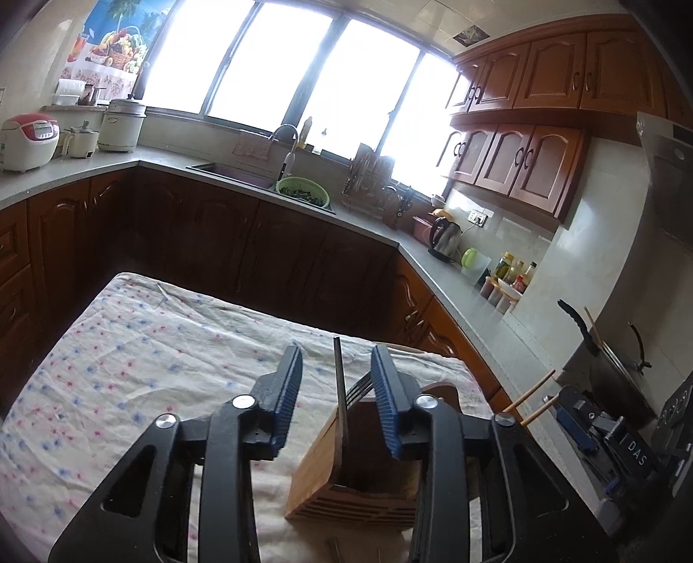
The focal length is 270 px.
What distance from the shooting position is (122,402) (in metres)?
0.212

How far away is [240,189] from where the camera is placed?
3.697ft

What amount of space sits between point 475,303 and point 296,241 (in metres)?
0.855

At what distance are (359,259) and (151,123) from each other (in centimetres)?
179.7

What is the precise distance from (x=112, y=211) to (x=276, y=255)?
0.887 metres

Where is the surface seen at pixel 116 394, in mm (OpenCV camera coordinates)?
(-253, 129, 215)

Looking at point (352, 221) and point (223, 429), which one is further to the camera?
point (352, 221)

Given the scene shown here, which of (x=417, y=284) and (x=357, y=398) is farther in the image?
(x=417, y=284)

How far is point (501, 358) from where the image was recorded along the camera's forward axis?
0.590 m

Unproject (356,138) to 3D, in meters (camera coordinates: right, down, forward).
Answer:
(0.165, -1.052, 1.730)

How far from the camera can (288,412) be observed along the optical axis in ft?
0.284

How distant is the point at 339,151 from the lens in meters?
1.760

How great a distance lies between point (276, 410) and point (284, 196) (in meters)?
1.283

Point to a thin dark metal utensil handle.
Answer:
(340, 389)

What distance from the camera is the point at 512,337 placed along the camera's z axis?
0.775 m

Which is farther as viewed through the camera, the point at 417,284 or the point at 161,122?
the point at 161,122

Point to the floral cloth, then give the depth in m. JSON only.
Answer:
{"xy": [130, 368], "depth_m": 0.255}

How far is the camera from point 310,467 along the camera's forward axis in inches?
7.43

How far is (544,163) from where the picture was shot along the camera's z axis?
783 mm

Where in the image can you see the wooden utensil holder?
(346,476)
